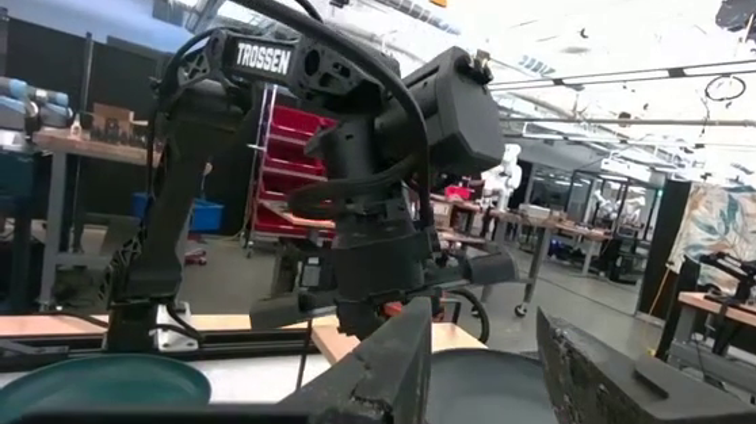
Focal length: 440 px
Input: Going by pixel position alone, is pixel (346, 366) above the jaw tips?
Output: no
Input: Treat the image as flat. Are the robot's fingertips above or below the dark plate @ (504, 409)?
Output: above
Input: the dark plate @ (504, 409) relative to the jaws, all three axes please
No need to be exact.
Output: right: 43 mm / down: 193 mm / forward: 178 mm
